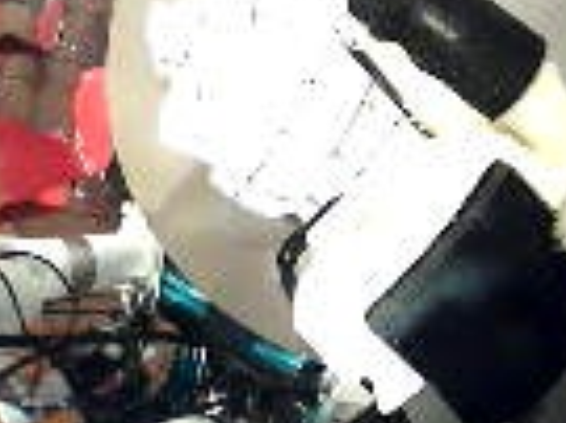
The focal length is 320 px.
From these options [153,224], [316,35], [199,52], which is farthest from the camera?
[153,224]

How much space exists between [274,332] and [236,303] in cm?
6.0

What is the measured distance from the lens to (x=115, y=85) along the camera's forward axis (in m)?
0.51

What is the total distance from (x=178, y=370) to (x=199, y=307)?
0.34 m

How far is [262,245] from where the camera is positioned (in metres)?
0.38

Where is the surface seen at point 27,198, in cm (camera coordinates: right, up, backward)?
(-87.4, -0.4, -91.1)

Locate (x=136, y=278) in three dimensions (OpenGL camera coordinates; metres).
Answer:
(-0.264, -0.135, -0.566)

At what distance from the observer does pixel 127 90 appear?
494 mm

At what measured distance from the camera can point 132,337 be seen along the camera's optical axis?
456 millimetres

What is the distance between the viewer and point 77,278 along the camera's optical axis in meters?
0.45

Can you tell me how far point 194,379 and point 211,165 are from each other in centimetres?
64.1

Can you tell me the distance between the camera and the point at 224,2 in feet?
1.10

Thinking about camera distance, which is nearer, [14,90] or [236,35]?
[236,35]

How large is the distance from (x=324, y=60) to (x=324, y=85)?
1.03 inches

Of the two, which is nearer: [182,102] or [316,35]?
[316,35]

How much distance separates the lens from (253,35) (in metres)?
0.33

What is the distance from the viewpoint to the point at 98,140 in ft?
3.55

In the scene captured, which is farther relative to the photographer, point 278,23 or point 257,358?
point 257,358

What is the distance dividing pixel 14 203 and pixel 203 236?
93.0cm

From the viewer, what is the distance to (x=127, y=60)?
491 millimetres

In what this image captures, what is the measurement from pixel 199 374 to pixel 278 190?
687 millimetres

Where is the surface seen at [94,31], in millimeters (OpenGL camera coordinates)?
(-1375, 1278, -1835)

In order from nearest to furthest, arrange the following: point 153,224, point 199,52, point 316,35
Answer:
point 316,35
point 199,52
point 153,224
